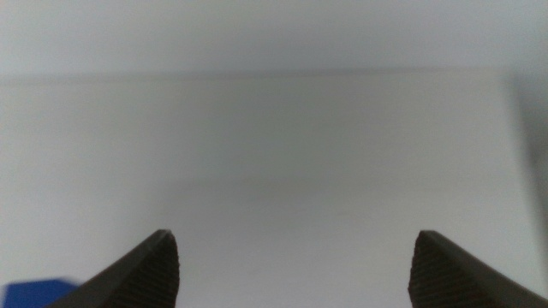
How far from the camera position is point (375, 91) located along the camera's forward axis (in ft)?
1.919

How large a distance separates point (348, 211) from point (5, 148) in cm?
52.0

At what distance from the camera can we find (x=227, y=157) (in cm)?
55.4

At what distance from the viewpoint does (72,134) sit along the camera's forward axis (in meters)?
0.596

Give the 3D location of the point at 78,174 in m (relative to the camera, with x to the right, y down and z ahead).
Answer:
(-0.283, 0.030, 0.562)

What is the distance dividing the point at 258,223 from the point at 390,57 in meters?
0.309

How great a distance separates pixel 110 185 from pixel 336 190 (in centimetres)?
31.7

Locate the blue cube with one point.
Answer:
[38, 293]

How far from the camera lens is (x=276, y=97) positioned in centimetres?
59.6

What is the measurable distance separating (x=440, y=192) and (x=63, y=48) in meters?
0.559

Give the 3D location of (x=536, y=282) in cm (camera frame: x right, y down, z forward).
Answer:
(29.5, 14.6, 43.6)

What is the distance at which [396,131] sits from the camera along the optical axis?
21.60 inches

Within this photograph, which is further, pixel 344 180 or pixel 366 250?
pixel 344 180

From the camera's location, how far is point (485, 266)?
9.1cm

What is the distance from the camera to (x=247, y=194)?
52.3 centimetres

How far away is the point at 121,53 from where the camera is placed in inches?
22.50

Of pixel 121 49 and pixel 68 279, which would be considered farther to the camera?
pixel 121 49

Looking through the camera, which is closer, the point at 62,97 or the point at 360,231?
the point at 360,231
